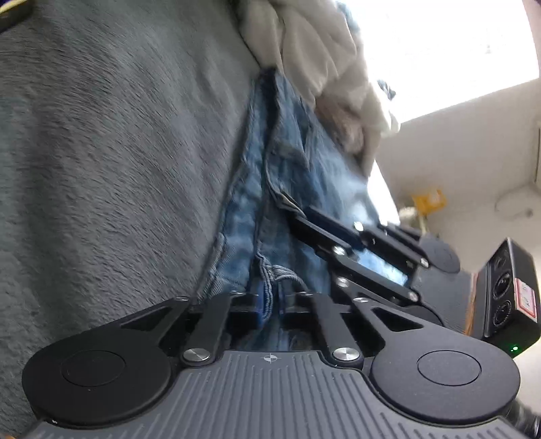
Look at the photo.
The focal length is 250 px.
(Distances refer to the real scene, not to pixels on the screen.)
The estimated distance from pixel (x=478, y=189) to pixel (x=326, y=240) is 256.1cm.
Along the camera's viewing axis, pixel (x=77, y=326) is 6.8cm out.
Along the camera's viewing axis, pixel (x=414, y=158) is 180.8cm out.
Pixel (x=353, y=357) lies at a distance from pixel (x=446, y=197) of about 252.5cm.
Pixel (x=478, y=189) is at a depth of 181.7cm.
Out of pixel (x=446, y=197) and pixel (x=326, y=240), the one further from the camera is pixel (x=446, y=197).
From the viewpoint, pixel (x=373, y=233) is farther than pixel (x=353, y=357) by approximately 13.4cm.
